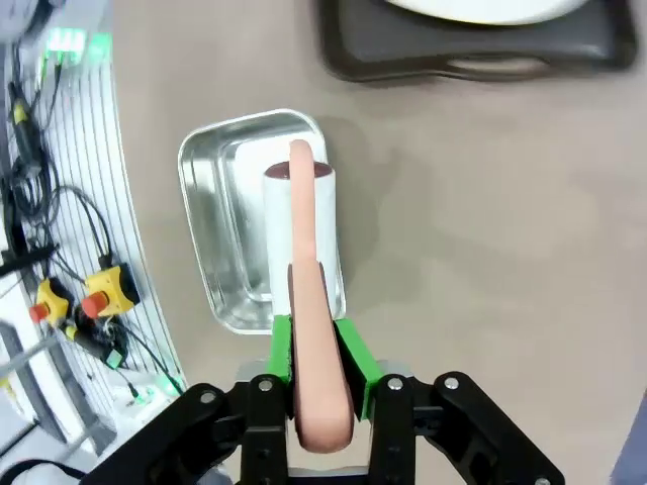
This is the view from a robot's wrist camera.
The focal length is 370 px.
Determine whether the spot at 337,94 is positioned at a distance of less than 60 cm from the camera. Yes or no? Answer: yes
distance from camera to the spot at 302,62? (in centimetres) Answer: ~29.7 cm
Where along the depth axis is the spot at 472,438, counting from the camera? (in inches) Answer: ~3.4 in
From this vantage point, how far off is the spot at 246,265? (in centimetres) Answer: ~36.5 cm
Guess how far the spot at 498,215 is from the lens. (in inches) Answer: ~11.7 in
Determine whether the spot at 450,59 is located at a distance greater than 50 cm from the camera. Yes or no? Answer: no
